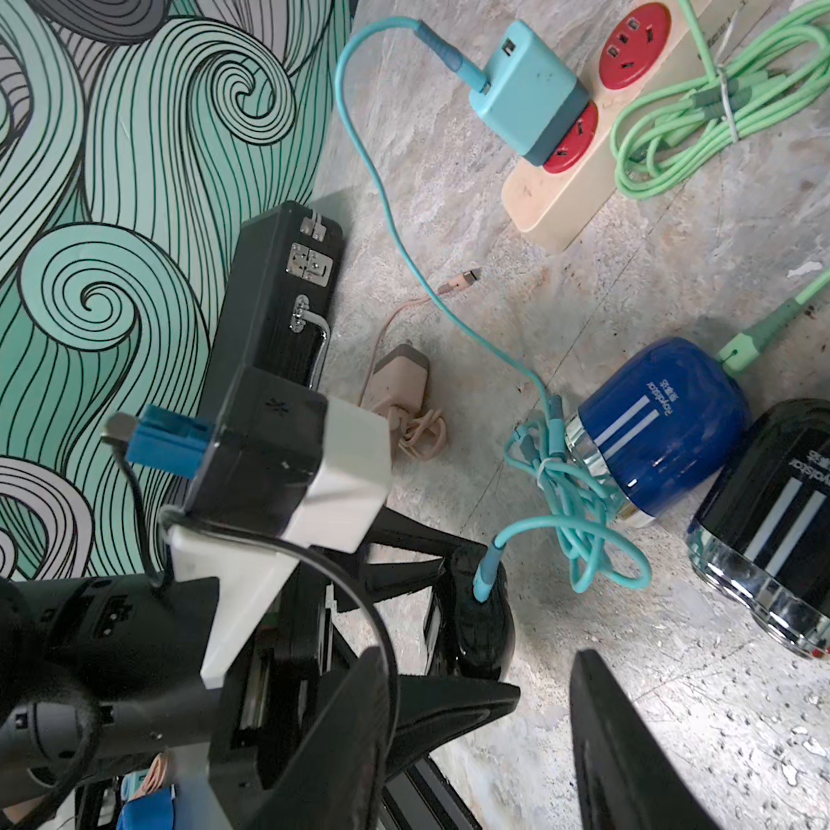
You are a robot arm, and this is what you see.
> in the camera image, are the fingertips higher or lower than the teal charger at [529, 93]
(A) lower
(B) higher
(A) lower
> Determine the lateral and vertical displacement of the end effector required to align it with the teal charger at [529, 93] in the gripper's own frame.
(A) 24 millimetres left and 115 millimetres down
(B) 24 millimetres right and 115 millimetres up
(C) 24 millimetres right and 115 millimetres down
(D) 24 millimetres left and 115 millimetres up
(B) 24 millimetres right and 115 millimetres up
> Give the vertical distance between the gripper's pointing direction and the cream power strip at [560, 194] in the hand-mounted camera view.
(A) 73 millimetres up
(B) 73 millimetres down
(A) 73 millimetres up
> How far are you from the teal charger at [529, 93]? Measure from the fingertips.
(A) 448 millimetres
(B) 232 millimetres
(B) 232 millimetres
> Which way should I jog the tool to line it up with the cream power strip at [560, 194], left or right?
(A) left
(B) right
(B) right
